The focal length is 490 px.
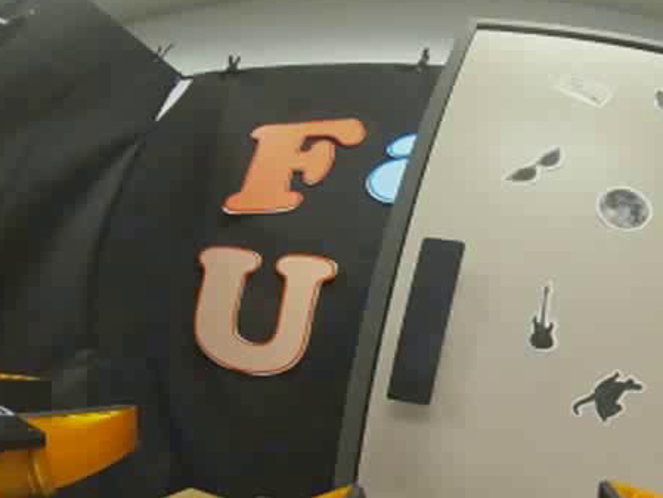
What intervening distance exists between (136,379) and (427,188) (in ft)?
3.225

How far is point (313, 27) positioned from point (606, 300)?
6.065 feet

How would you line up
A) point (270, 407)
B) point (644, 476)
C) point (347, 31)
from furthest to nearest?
1. point (347, 31)
2. point (270, 407)
3. point (644, 476)

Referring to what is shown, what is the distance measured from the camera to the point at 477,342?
0.336 metres

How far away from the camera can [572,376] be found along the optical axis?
0.300 meters

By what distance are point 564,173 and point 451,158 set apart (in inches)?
3.99

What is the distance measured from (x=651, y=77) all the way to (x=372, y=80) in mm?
785

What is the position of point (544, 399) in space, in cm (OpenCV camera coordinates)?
(15.3, 12.6, 30.3)

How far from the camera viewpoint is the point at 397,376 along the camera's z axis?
327 millimetres

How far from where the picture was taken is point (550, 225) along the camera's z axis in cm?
34.7

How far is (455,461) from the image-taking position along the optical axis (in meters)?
0.315

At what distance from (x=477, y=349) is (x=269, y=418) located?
0.772 meters

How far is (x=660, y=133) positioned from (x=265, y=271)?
84.0 centimetres

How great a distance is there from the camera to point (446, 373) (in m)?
0.337

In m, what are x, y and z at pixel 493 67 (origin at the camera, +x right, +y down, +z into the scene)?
(0.151, -0.219, 0.434)

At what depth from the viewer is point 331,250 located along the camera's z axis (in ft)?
3.275

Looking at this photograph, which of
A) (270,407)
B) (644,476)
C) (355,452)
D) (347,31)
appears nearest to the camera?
(644,476)

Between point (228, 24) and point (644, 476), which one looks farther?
point (228, 24)

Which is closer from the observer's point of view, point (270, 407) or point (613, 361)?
point (613, 361)

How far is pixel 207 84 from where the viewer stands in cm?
116.2

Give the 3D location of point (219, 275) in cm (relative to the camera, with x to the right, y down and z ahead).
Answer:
(-26.4, 6.2, 107.2)

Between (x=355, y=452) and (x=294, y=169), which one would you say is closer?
(x=355, y=452)

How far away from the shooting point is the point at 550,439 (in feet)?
0.959
